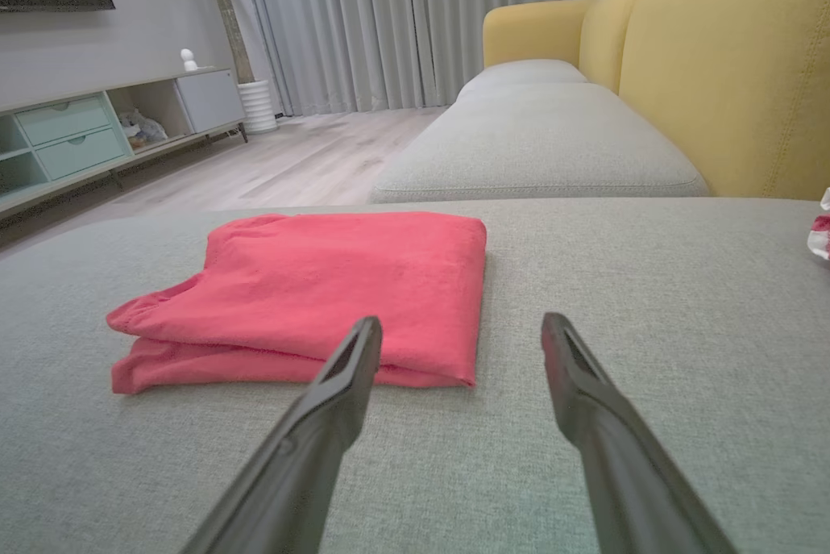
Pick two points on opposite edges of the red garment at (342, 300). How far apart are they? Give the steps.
True size: about 21.7 cm
Edge pixels: (121, 305), (481, 297)
Size in pixels = sqrt((481 - 121)^2 + (305 - 297)^2) = 360 px
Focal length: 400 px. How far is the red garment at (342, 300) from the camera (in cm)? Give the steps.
Depth = focal length * true size / size in pixels = 400 * 21.7 / 360 = 24.1 cm
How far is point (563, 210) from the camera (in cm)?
39.7
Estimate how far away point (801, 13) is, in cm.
43.5
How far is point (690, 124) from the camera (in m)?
0.713
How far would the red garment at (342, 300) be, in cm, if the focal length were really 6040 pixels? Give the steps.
Depth = focal length * true size / size in pixels = 6040 * 21.7 / 360 = 364.1 cm
